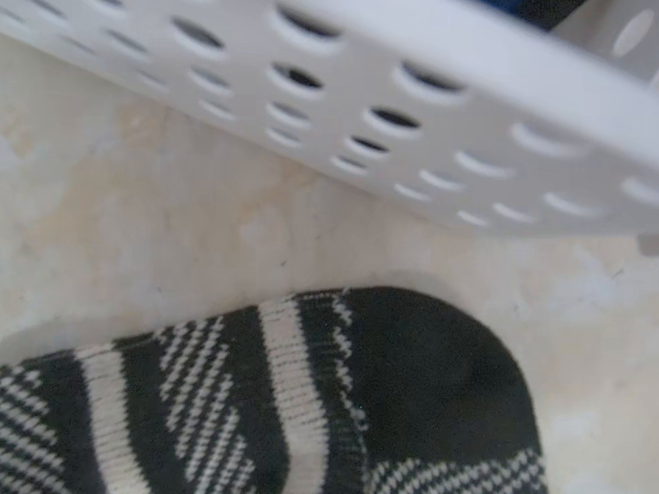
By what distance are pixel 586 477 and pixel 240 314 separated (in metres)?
0.106

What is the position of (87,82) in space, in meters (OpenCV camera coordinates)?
(-0.062, -0.038, 0.113)

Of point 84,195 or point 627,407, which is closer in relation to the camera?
point 84,195

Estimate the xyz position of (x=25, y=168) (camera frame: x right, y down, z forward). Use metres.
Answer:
(-0.078, -0.018, 0.110)

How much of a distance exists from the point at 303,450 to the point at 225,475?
2.1 centimetres

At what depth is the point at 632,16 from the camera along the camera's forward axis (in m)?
0.113

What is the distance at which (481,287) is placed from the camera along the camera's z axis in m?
0.129

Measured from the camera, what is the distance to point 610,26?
0.119m

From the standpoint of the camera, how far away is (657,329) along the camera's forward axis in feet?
0.446

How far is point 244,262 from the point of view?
0.390ft

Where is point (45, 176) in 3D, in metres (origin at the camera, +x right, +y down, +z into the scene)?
(-0.073, -0.017, 0.111)

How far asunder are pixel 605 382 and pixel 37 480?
0.151 meters

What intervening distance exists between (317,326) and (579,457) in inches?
3.23

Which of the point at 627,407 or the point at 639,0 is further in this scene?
the point at 627,407

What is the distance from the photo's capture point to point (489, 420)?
118 millimetres

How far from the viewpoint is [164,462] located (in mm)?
103

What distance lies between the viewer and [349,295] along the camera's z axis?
12.0 centimetres

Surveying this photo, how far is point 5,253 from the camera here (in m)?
0.109

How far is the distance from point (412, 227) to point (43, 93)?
3.94 inches

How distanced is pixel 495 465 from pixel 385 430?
29 millimetres

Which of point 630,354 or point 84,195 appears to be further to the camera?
point 630,354
